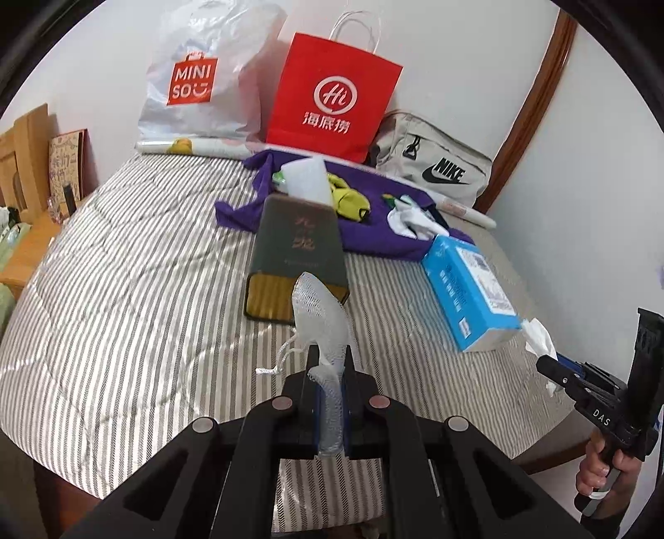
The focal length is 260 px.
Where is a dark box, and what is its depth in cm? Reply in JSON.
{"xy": [297, 257], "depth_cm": 19.8}
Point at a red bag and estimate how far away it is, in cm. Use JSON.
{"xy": [332, 95], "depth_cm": 39.9}
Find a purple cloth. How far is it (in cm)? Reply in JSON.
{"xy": [373, 231], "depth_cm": 31.3}
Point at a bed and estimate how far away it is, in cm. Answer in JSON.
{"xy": [124, 290], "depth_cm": 18.9}
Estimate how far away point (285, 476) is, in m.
0.144
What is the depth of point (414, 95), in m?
0.497
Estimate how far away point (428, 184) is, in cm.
53.3
